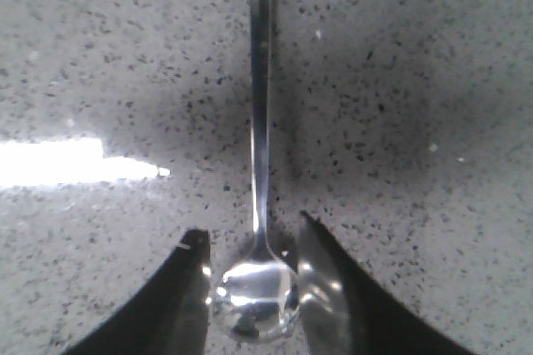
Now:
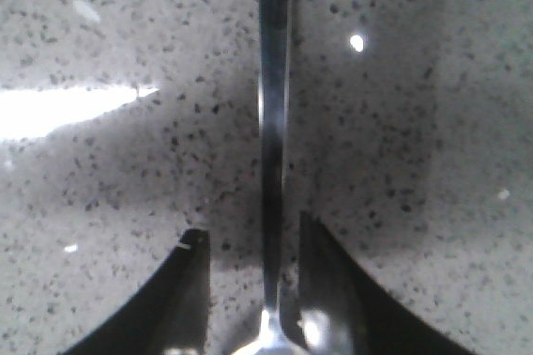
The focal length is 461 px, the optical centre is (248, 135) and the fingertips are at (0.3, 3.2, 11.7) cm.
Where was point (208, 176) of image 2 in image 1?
[214, 132]
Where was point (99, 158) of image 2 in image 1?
[136, 117]
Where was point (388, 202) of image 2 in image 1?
[346, 153]
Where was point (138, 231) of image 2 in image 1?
[162, 175]
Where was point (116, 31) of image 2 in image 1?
[152, 25]
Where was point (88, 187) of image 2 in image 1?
[126, 139]
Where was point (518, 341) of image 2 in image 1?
[457, 271]
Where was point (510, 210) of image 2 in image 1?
[439, 160]
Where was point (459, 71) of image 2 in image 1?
[391, 54]
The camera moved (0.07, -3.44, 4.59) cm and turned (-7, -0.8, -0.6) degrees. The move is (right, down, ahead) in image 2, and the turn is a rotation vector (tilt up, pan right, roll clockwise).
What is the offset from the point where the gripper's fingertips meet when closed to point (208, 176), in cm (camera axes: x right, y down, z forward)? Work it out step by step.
In image 1: (214, 132)
Lens distortion: small
Without the rotation = (214, 132) rotated by (7, 0.8, 0.6) degrees = (221, 75)
Shift in y = 75 - 176 = -101 px
Pixels from centre = 75 - 135 = -60 px
Depth = (focal length · move down - pixels from centre · move ahead) / shift = (461 · (-3.44) - (-60) · 4.59) / (-101) = (-1585.84 - (-275.4)) / (-101) = -1310.44 / (-101) = 13.0 cm
Right of the camera = (x - centre x) · depth / focal length = (208 - 248) · 13.0 / 461 = -1.1 cm
Down from the camera = (y - centre y) · depth / focal length = (176 - 135) · 13.0 / 461 = 1.2 cm
From the fingertips = (right, down, depth) - fingertips = (-1.1, 1.2, 13.0) - (0.3, 3.2, 11.7) = (-1.4, -2.0, 1.3) cm
Between the fingers? no
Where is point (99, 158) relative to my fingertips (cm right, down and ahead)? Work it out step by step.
In image 1: (136, 117)
Lens distortion: small
Without the rotation = (136, 117) rotated by (7, 0.8, 0.6) degrees = (142, 59)
Shift in y = 59 - 158 = -99 px
Pixels from centre = 59 - 135 = -76 px
Depth = (focal length · move down - pixels from centre · move ahead) / shift = (461 · (-3.44) - (-76) · 4.59) / (-99) = (-1585.84 - (-348.84)) / (-99) = -1237 / (-99) = 12.5 cm
Right of the camera = (x - centre x) · depth / focal length = (99 - 248) · 12.5 / 461 = -4.0 cm
Down from the camera = (y - centre y) · depth / focal length = (158 - 135) · 12.5 / 461 = 0.6 cm
From the fingertips = (right, down, depth) - fingertips = (-4.0, 0.6, 12.5) - (0.3, 3.2, 11.7) = (-4.3, -2.6, 0.8) cm
Between the fingers? no
